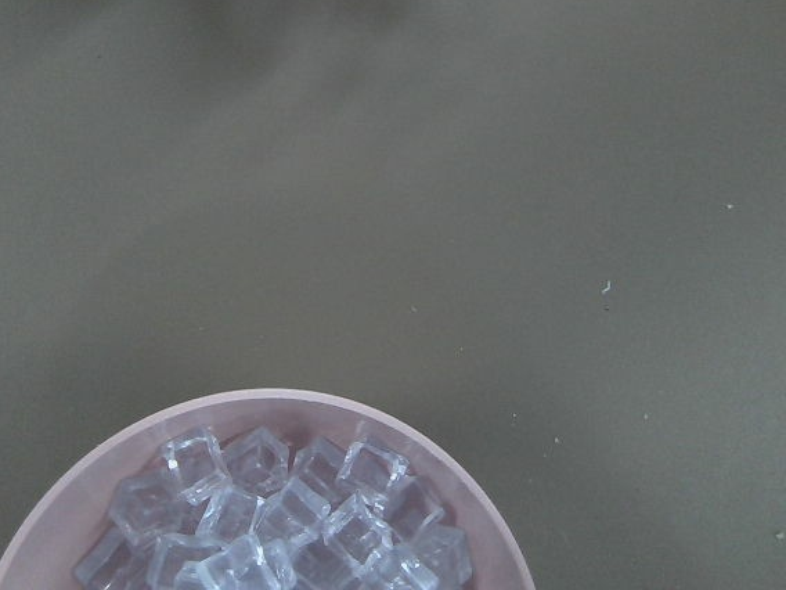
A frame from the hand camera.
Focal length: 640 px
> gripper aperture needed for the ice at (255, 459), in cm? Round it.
3
